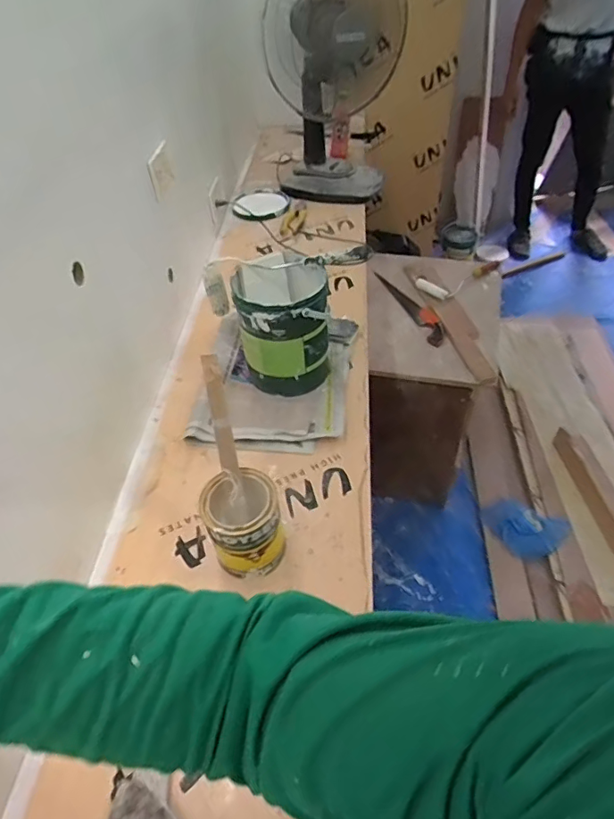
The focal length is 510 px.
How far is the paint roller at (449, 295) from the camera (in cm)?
161.7
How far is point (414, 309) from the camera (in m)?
1.592
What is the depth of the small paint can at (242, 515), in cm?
73.1
